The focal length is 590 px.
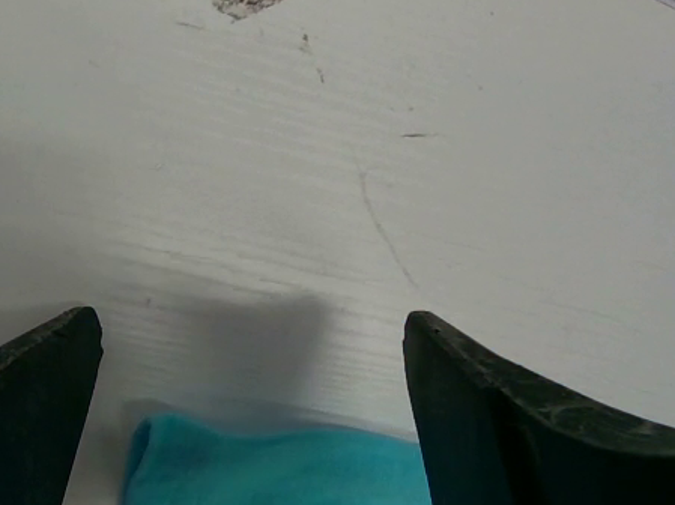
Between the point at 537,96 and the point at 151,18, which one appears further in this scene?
the point at 537,96

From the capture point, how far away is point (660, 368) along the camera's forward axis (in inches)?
9.14

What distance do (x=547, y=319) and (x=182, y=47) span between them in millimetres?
148

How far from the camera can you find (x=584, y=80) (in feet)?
0.73

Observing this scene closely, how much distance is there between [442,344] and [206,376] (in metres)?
0.07

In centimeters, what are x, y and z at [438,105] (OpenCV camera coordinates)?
(3.2, -4.7, 19.4)

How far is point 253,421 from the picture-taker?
163mm

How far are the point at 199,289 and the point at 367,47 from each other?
0.297 ft

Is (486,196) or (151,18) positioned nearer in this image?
(151,18)

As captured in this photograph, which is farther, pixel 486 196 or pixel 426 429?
pixel 486 196

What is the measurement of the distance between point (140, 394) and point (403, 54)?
0.424 ft

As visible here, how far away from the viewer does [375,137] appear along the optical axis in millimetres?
184

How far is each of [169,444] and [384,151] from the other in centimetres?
10.6

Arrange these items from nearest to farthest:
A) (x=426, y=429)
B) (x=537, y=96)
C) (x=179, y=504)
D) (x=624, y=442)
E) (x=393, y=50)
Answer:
(x=624, y=442) → (x=426, y=429) → (x=179, y=504) → (x=393, y=50) → (x=537, y=96)

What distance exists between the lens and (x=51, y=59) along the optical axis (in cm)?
14.4

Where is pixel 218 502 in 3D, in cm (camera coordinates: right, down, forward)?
(-3.3, 6.9, 15.8)

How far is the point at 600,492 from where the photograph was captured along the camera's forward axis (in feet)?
0.21

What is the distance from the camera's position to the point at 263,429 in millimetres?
165

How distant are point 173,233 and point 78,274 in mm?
27

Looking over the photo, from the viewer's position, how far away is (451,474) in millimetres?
113

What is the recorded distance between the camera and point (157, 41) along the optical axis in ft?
0.51

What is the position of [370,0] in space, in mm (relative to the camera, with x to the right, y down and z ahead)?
(10, -78, 185)

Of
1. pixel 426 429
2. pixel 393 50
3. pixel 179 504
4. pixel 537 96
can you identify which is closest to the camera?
pixel 426 429
